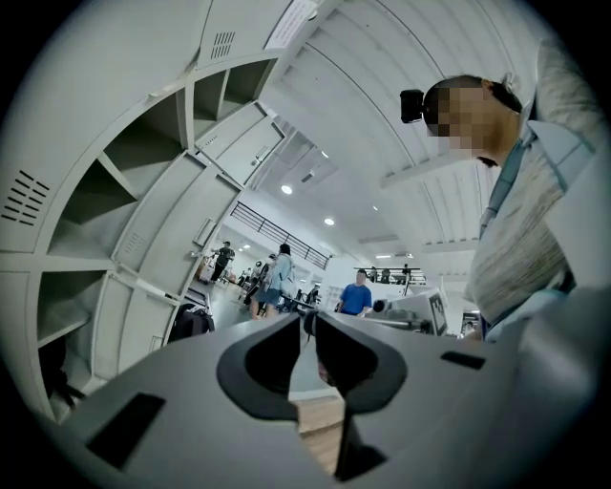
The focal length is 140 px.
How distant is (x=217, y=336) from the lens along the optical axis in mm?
65

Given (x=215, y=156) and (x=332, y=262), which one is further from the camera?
(x=332, y=262)

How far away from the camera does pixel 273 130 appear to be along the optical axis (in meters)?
0.597

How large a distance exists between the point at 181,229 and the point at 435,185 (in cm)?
234.7

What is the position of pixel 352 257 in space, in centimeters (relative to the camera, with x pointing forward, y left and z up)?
(529.1, -171.7, -45.0)

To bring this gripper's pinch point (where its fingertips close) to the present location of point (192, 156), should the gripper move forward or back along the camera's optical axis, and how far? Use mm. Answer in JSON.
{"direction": "forward", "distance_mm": 245}

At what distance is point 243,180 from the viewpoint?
52.5 cm

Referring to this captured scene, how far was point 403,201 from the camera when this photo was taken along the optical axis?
1.784 meters

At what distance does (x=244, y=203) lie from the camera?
4292mm

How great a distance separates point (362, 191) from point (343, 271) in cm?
349.7

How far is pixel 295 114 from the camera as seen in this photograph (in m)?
1.173

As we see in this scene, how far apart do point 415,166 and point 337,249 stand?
4002 mm

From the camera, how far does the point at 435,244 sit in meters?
2.253

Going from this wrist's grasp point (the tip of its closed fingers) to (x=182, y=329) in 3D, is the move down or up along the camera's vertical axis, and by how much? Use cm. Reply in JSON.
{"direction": "down", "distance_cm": 49.1}

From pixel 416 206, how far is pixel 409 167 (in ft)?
2.265

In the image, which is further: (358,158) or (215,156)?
(358,158)

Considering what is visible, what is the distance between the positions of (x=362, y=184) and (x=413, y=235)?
4.663ft

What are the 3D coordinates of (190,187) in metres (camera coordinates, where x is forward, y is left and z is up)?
(0.359, 0.360, 0.179)

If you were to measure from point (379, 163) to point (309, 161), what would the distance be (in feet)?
8.198

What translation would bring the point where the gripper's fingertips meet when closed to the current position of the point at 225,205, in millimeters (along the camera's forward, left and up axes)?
(322, 275, 184)

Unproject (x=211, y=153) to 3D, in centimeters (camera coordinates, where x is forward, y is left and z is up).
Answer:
(41.0, 34.0, 32.9)

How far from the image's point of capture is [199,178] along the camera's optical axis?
0.373m

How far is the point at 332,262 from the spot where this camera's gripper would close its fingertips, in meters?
5.026

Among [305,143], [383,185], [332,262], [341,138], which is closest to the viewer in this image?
[341,138]

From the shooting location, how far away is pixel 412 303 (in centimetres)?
15.5

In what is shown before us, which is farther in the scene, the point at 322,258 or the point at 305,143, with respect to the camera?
the point at 322,258

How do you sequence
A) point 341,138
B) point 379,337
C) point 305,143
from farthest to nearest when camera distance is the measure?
point 305,143
point 341,138
point 379,337
